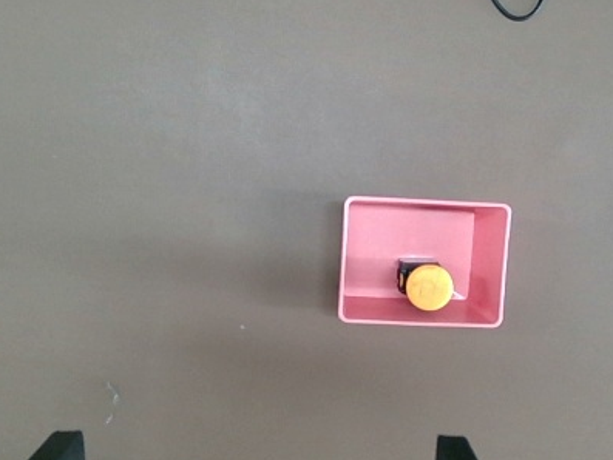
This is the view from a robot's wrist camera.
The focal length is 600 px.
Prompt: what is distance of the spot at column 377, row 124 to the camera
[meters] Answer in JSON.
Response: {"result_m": 0.569}

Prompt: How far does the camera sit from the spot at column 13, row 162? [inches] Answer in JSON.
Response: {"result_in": 21.8}

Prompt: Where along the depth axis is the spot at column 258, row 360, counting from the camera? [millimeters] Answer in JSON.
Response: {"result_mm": 584}

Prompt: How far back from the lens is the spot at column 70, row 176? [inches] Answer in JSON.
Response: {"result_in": 22.0}

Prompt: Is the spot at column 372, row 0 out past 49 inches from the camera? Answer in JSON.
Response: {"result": false}

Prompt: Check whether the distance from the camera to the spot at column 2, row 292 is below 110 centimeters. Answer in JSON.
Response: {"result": true}

